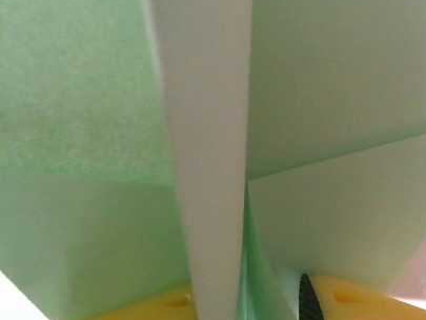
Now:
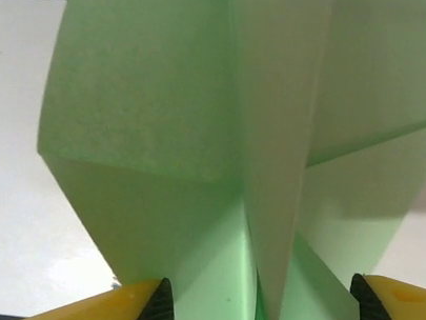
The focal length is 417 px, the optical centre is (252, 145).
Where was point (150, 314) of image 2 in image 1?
on the gripper
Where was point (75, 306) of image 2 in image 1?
on the gripper
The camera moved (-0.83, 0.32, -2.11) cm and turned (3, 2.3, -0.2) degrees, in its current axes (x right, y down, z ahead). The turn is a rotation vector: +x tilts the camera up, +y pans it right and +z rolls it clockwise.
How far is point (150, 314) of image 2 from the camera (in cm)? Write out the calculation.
Same point in image 1: it moves with the camera, so can't triangulate
Estimated depth ~ 8.1 cm
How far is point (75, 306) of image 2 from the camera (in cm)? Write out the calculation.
Same point in image 1: it moves with the camera, so can't triangulate
Estimated depth ~ 7.6 cm
